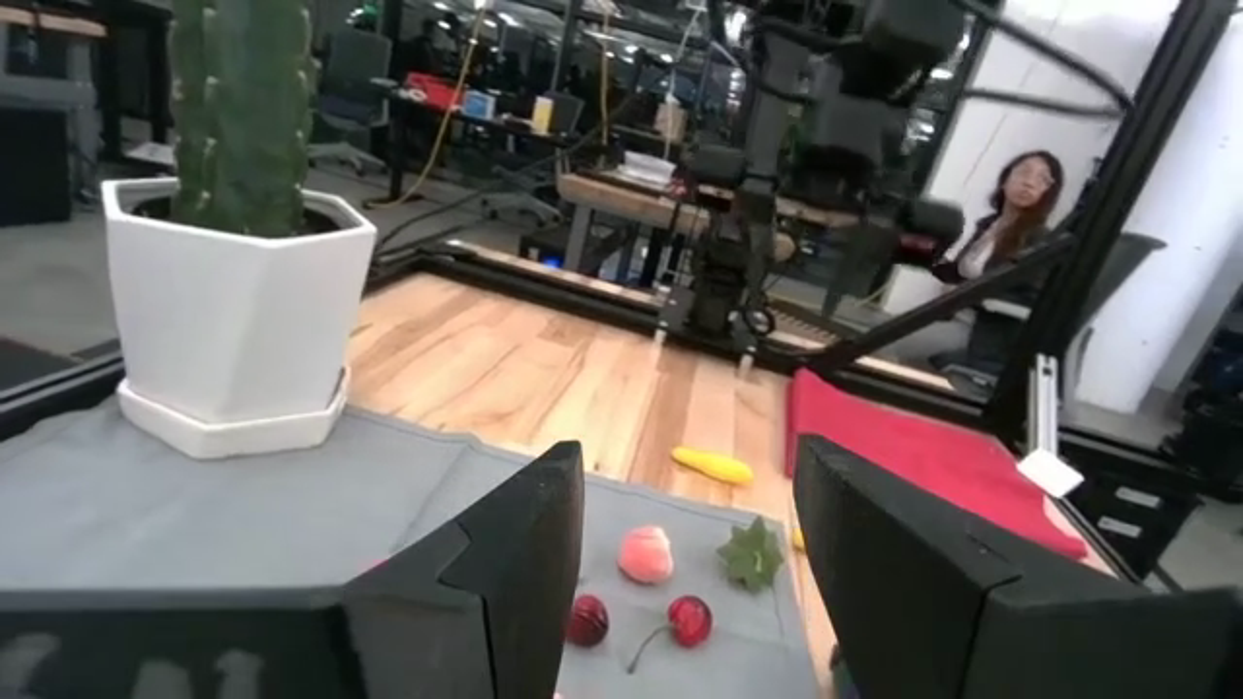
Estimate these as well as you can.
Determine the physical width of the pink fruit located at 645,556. 3.0 centimeters.
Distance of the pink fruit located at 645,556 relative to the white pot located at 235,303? 26.0 centimeters.
